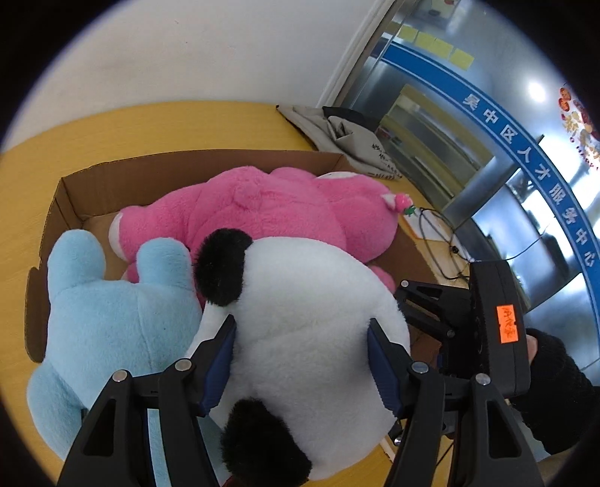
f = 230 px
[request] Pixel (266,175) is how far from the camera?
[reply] 21.2 centimetres.
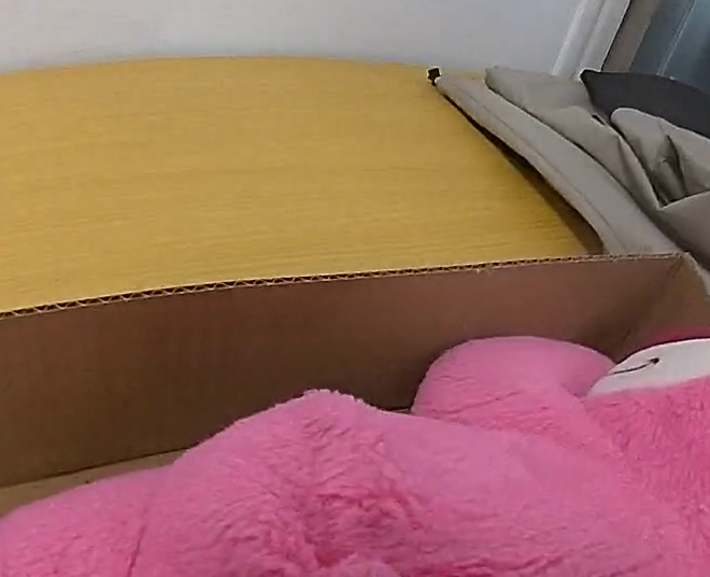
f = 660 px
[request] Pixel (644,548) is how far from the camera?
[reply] 13.4 centimetres.
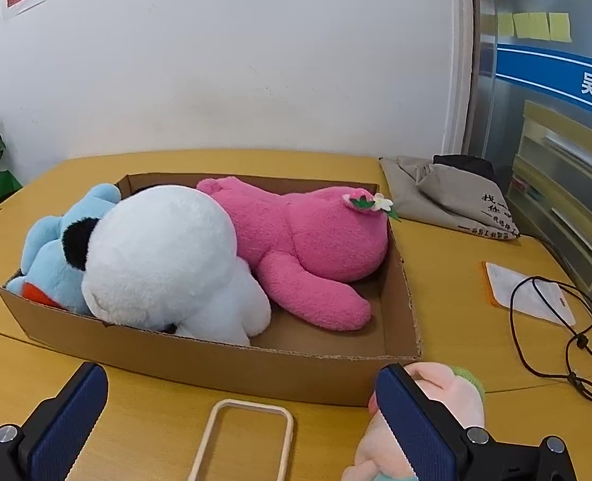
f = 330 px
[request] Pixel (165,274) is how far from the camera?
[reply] 23.7 centimetres.
